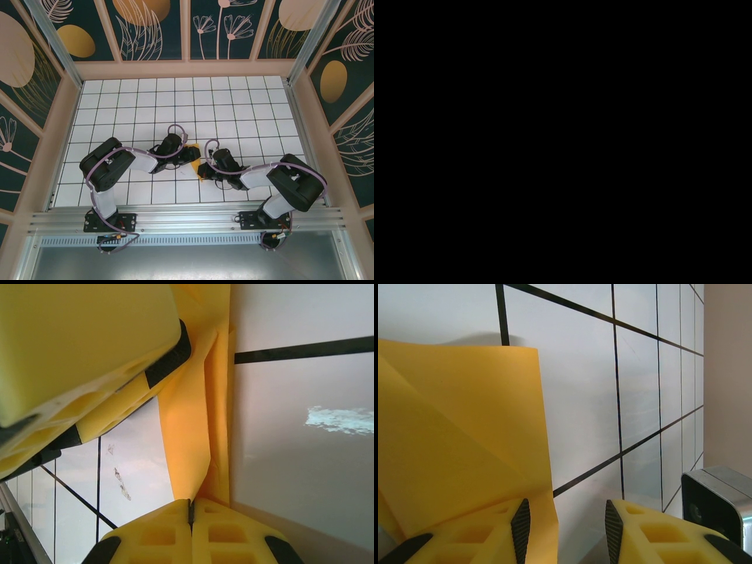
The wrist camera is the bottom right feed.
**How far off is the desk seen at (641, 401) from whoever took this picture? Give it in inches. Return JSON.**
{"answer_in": 8.3}

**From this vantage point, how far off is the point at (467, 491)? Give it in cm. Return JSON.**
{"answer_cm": 7.7}

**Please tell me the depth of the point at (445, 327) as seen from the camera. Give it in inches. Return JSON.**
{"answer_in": 3.0}

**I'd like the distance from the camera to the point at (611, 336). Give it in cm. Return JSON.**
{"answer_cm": 16.4}

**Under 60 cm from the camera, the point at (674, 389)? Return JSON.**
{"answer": true}

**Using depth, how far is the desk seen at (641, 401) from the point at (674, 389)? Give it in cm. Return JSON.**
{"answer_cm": 11.8}

